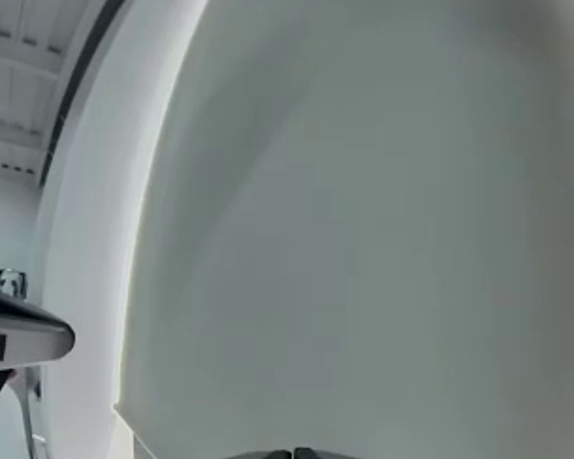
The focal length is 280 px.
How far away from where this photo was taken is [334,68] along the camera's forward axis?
330 mm

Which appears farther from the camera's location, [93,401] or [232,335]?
[93,401]

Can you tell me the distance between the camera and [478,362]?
158 millimetres

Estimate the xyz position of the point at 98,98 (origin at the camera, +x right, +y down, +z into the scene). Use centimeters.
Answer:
(-48.9, -37.1, 68.4)

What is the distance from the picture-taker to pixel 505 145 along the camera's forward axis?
18.8 centimetres

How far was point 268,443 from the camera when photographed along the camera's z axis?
0.250 metres

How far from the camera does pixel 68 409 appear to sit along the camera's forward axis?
18.37 inches

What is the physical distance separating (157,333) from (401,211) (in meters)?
0.449

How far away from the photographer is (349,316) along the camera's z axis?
23.4 centimetres

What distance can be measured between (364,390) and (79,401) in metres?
0.663

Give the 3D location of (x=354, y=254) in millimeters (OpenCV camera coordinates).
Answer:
(60, 21, 248)

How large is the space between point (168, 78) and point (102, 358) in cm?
71.5

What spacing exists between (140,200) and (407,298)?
2.079 feet

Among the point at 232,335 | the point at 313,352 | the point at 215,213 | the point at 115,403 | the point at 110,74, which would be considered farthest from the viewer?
the point at 110,74

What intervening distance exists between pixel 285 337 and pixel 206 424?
0.652ft

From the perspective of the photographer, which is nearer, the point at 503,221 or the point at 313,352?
the point at 503,221

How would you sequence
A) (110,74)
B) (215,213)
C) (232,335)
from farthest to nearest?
(110,74), (215,213), (232,335)

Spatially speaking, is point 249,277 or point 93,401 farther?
point 93,401

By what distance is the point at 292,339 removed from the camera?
267 mm

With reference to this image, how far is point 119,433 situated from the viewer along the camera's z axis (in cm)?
52.3

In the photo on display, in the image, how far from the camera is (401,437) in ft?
0.563

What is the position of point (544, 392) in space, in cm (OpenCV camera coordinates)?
(16.7, 9.2, 12.3)

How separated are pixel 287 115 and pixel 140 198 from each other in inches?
17.73
